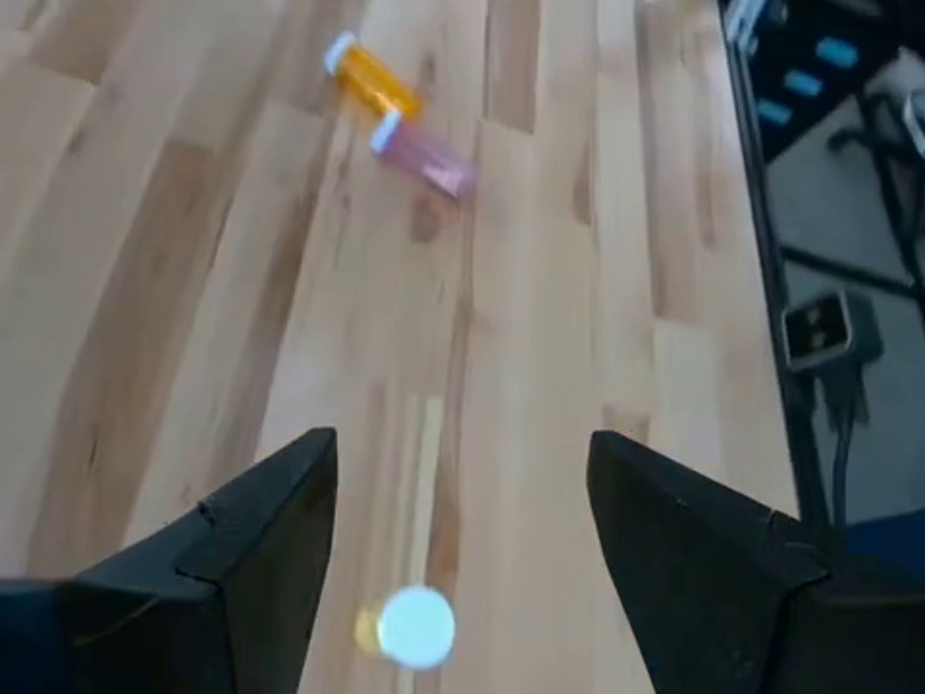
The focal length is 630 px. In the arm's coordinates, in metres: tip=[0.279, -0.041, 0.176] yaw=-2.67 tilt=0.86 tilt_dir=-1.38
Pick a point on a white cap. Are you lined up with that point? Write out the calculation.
White cap: at (417, 625)
Where the gripper would land if lowered vertically: (312, 583)
Error right in the image ≈ 0.029 m
Error up in the image ≈ -0.019 m
Image right, in the arm's axes = (cos(yaw), sin(yaw)) = (cos(-2.67), sin(-2.67)) = (-0.891, -0.454)
Image up, in the arm's axes = (-sin(yaw), cos(yaw)) = (0.454, -0.891)
Move = error right · image right + error up · image up = 0.029 · (-0.891, -0.454) + (-0.019) · (0.454, -0.891) = (-0.034, 0.004) m
Goal = tip + move = (0.279, -0.041) + (-0.034, 0.004) = (0.245, -0.037) m
Distance to move = √((-0.034)² + 0.004²) = 0.034 m
Lined up (within 0.02 m)? 0.034 ≥ 0.02, so no
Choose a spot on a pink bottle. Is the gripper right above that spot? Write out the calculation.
Pink bottle: at (407, 147)
Where the gripper would land if lowered vertically: (312, 583)
Error right in the image ≈ 0.039 m
Error up in the image ≈ 0.259 m
Image right, in the arm's axes = (cos(yaw), sin(yaw)) = (cos(-2.67), sin(-2.67)) = (-0.891, -0.454)
Image up, in the arm's axes = (-sin(yaw), cos(yaw)) = (0.454, -0.891)
Move = error right · image right + error up · image up = 0.039 · (-0.891, -0.454) + 0.259 · (0.454, -0.891) = (0.083, -0.248) m
Goal = tip + move = (0.279, -0.041) + (0.083, -0.248) = (0.362, -0.289) m
Distance to move = √(0.083² + (-0.248)²) = 0.262 m
Lined up (within 0.02 m)? 0.262 ≥ 0.02, so no
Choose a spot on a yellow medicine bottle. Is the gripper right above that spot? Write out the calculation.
Yellow medicine bottle: at (369, 80)
Where the gripper would land if lowered vertically: (312, 583)
Error right in the image ≈ 0.010 m
Error up in the image ≈ 0.295 m
Image right, in the arm's axes = (cos(yaw), sin(yaw)) = (cos(-2.67), sin(-2.67)) = (-0.891, -0.454)
Image up, in the arm's axes = (-sin(yaw), cos(yaw)) = (0.454, -0.891)
Move = error right · image right + error up · image up = 0.010 · (-0.891, -0.454) + 0.295 · (0.454, -0.891) = (0.125, -0.267) m
Goal = tip + move = (0.279, -0.041) + (0.125, -0.267) = (0.404, -0.308) m
Distance to move = √(0.125² + (-0.267)²) = 0.295 m
Lined up (within 0.02 m)? 0.295 ≥ 0.02, so no
